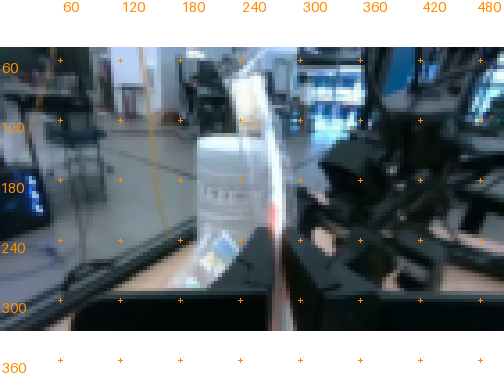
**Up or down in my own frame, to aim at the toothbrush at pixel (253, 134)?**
up

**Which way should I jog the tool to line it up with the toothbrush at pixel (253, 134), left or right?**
left

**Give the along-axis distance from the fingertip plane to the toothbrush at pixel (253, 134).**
3.5 cm

